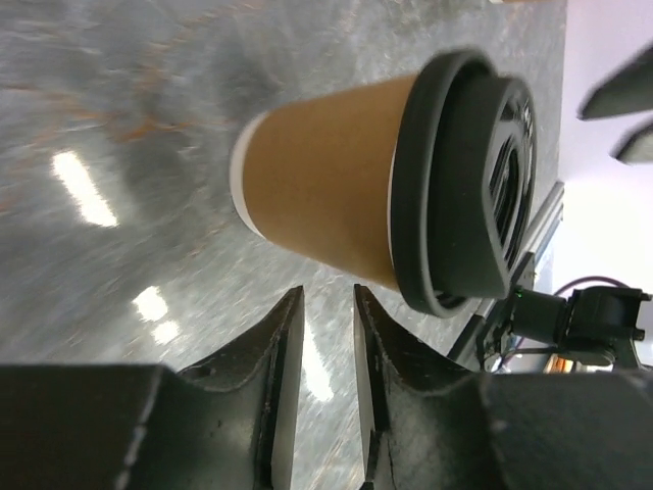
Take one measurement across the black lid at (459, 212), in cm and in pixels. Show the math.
True size ~ 8.2 cm
Edges: (451, 315), (473, 51)
Size in the image = sqrt((473 - 451)**2 + (315 - 51)**2) = 265 px
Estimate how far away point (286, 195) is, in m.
0.142
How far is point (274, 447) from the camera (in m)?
0.082
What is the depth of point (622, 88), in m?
0.159
